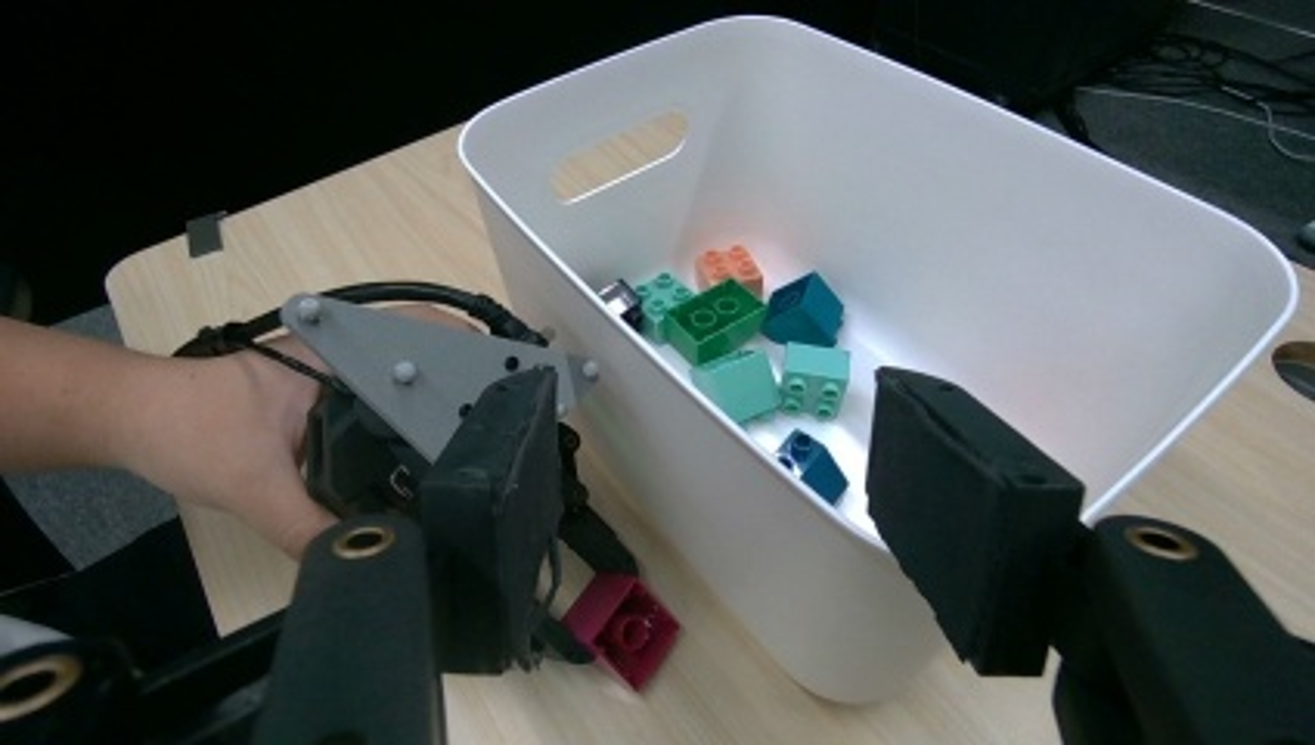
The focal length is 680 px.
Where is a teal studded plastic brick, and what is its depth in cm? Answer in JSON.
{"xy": [714, 321], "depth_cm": 36.2}
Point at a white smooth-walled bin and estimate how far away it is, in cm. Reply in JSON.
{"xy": [1037, 277], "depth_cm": 28.0}
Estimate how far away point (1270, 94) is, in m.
1.690
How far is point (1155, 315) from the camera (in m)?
0.243
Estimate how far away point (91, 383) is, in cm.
24.3
